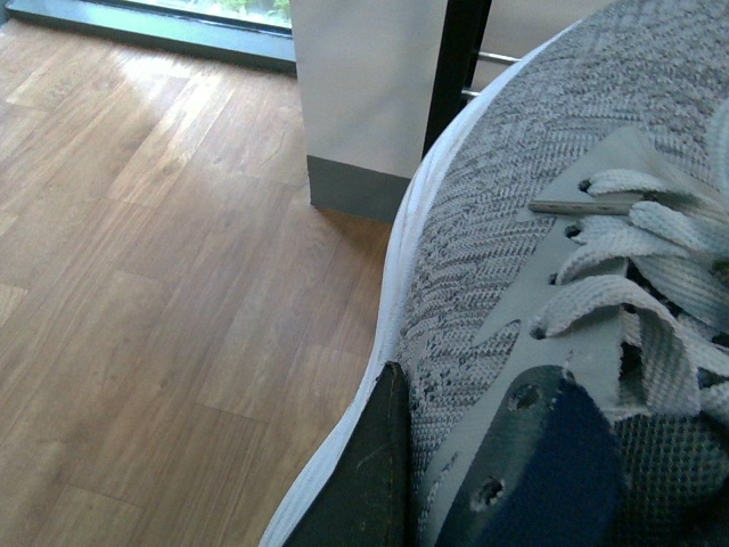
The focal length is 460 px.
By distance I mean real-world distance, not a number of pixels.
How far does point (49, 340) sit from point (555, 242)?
2.491ft

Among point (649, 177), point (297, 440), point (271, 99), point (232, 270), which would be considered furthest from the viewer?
point (271, 99)

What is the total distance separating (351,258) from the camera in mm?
741

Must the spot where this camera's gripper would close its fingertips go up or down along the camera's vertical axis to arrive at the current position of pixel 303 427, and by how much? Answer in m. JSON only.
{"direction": "down", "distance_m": 0.174}

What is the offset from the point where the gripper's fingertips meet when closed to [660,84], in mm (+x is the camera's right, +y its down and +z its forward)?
(62, -68, 6)

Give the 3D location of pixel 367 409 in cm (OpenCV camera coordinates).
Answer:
(0.1, 2.4, 8.4)

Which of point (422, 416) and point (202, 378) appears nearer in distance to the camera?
point (422, 416)

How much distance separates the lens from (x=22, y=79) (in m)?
0.952

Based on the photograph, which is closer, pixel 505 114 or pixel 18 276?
pixel 505 114

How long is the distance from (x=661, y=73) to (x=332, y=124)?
0.568 meters

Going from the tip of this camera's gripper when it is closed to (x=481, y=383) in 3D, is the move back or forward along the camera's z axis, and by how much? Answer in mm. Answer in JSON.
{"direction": "back", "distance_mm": 26}

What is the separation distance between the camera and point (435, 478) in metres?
0.069

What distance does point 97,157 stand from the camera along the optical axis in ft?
2.824

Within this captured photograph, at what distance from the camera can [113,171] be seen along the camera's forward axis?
33.13 inches

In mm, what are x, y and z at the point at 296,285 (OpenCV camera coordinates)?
(-105, 10, 713)

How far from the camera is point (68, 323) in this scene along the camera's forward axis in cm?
67.0

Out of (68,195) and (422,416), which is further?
(68,195)

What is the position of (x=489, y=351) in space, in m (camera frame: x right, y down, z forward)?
(0.022, 0.013, 0.079)

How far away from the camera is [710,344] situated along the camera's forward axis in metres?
0.074

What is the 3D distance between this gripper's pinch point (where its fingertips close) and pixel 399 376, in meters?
0.010

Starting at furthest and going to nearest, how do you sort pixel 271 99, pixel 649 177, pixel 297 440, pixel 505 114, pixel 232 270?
pixel 271 99 > pixel 232 270 > pixel 297 440 > pixel 505 114 > pixel 649 177

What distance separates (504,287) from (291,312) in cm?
61.7

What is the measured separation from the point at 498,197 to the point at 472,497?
65 mm

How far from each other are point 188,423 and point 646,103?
24.35 inches

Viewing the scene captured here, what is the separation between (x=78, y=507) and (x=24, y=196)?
56.5 centimetres

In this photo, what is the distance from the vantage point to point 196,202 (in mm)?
802

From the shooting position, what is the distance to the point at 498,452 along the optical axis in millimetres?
64
